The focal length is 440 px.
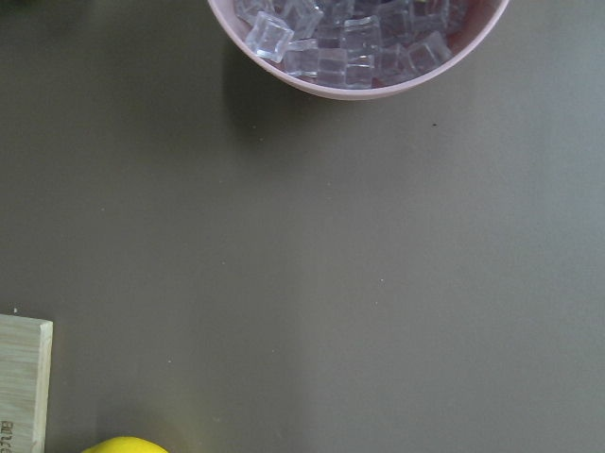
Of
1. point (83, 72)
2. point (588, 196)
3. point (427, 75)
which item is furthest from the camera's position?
point (83, 72)

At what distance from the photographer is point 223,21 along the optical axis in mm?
277

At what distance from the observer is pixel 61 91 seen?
14.89 inches

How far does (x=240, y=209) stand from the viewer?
1.211ft

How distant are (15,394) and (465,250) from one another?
393 mm

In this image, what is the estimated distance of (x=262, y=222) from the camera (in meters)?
0.368

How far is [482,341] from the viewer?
357 mm

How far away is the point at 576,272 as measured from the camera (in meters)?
0.352

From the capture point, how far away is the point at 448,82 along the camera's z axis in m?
0.358

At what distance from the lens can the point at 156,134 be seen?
0.373m

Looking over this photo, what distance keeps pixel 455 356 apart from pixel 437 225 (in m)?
0.109

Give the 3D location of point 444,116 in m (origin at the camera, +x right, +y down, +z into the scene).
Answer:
(0.116, -0.089, 0.358)

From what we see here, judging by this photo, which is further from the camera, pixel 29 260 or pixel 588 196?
pixel 29 260

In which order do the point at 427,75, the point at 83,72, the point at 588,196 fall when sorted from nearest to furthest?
the point at 427,75, the point at 588,196, the point at 83,72

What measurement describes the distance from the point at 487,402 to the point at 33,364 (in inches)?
14.86

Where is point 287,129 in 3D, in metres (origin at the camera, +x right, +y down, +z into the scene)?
(-0.013, -0.080, 0.366)

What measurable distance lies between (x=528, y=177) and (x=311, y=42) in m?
0.204

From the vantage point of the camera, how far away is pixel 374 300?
0.362m

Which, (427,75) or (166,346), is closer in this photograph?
(427,75)

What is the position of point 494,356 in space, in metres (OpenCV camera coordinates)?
(0.156, 0.107, 0.356)

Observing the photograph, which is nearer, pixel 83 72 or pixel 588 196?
pixel 588 196

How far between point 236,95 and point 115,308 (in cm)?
21.0

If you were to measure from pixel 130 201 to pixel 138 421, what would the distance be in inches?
7.47
